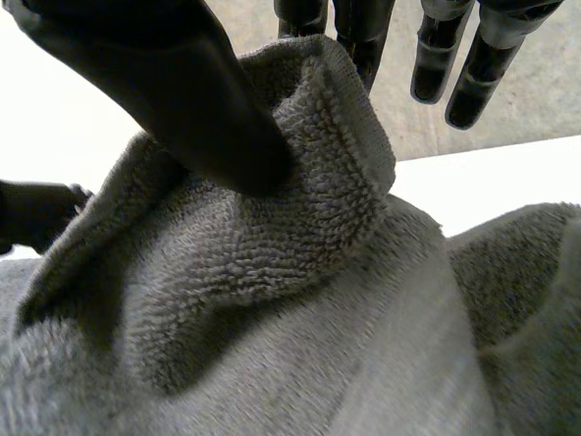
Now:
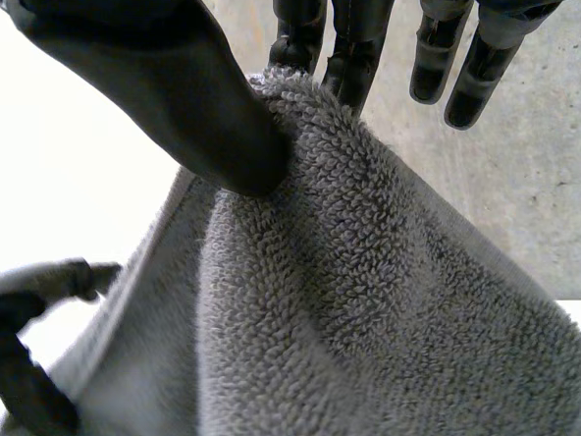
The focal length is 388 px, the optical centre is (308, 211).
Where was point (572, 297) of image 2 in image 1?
[526, 140]
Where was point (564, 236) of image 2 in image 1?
[521, 70]
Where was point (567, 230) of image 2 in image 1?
[525, 62]
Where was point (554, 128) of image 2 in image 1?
out of view
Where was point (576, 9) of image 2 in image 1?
out of view
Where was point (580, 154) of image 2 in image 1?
out of view
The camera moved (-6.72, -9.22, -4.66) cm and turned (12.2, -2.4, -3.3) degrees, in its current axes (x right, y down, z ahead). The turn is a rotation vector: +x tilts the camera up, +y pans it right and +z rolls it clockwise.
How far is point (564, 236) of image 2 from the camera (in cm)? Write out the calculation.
Same point in image 1: (521, 70)
Lens distortion: small
With the camera's turn undone = (521, 70) rotated by (-12.2, 2.4, 3.3) degrees = (537, 168)
Shift in y = 168 - 236 = -68 px
Pixels from centre = 168 - 211 = -43 px
Depth = (focal length * move down - pixels from centre * move ahead) / shift = (388 * (-9.22) - (-43) * (-4.66)) / (-68) = (-3577.36 - 200.38) / (-68) = -3777.74 / (-68) = 55.6 cm
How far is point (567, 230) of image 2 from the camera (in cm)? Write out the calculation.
Same point in image 1: (525, 62)
Lens distortion: small
With the camera's turn undone = (525, 62) rotated by (-12.2, 2.4, 3.3) degrees = (540, 161)
Shift in y = 161 - 230 = -69 px
Pixels from centre = 161 - 211 = -50 px
Depth = (focal length * move down - pixels from centre * move ahead) / shift = (388 * (-9.22) - (-50) * (-4.66)) / (-69) = (-3577.36 - 233) / (-69) = -3810.36 / (-69) = 55.2 cm
